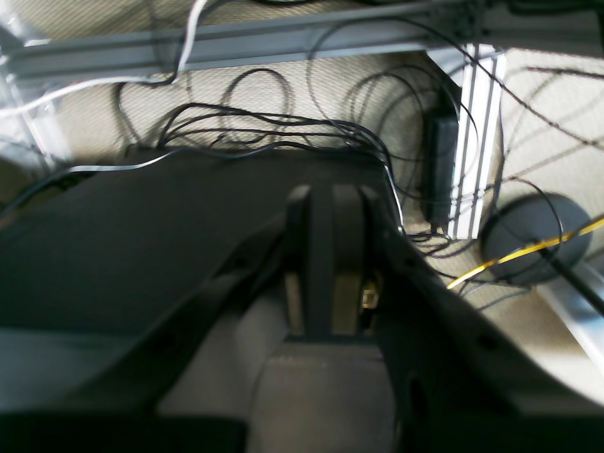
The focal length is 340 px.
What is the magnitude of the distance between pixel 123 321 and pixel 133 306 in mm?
17

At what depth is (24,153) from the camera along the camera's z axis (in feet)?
2.222

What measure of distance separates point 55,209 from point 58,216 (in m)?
0.022

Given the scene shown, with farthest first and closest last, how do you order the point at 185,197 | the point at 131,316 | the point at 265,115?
1. the point at 265,115
2. the point at 185,197
3. the point at 131,316

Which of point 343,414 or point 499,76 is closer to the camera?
point 343,414

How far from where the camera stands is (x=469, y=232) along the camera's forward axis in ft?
2.247

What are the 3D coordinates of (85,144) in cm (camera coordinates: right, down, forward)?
(-44.2, -16.9, 74.2)

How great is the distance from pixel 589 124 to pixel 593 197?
16.4cm

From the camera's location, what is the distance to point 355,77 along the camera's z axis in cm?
60.2

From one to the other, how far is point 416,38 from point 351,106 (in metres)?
0.154

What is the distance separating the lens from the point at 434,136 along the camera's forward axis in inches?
23.13

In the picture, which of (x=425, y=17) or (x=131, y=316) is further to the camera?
(x=425, y=17)

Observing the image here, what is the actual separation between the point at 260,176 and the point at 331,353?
345 mm

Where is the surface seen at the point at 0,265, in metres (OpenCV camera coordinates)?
(-0.288, 0.038, 0.348)

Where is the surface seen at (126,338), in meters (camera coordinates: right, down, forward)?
(-0.128, 0.082, 0.260)

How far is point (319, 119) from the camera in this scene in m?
0.649

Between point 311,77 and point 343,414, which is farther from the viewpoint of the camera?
point 311,77

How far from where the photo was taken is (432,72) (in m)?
0.572

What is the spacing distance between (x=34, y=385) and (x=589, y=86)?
2.878 feet

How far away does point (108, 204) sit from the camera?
0.464m

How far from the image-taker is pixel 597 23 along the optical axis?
0.224 metres

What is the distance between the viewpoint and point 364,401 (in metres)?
0.275

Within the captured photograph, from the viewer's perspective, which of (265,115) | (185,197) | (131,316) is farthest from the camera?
(265,115)
